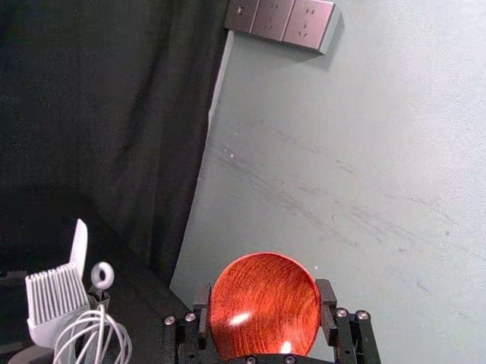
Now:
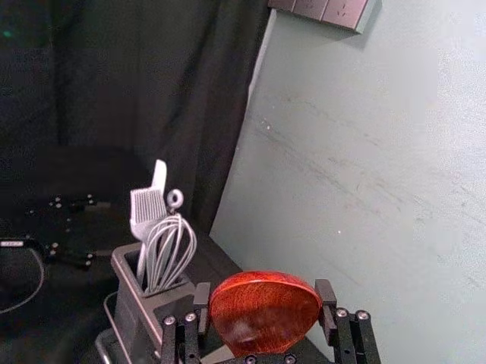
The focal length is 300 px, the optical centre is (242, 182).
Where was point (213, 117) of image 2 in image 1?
[170, 147]
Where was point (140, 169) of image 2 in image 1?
[86, 210]
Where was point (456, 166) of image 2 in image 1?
[435, 192]
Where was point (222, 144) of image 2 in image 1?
[181, 176]
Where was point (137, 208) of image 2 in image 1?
[37, 303]
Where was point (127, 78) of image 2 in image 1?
[67, 107]
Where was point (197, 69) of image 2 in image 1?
[149, 95]
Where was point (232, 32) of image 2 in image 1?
[187, 55]
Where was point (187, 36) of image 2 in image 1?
[135, 60]
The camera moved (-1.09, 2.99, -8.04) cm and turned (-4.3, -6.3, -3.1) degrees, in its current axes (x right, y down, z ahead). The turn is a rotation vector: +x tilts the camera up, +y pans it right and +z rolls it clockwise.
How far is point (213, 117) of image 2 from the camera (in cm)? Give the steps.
Match in image 1: (170, 147)
Lens distortion: small
With the camera's turn undone = (170, 147) rotated by (4.3, 6.3, 3.1) degrees = (206, 122)
Parallax in x = 206 - 213 = -7 px, too small to triangulate
Estimated depth: about 89.6 cm
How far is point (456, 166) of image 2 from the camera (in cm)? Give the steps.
Match in image 1: (435, 192)
Lens distortion: small
With the camera's turn undone = (435, 192) rotated by (4.3, 6.3, 3.1) degrees = (485, 182)
Parallax in x = 485 - 456 = 29 px
Pixels from centre = 485 - 242 = 243 px
Depth = (focal length * move right - pixels from centre * move ahead) / parallax = (300 * (-1.09) - 243 * (-8.04)) / 29 = (-327 - (-1953.72)) / 29 = 1626.72 / 29 = 56.1 cm
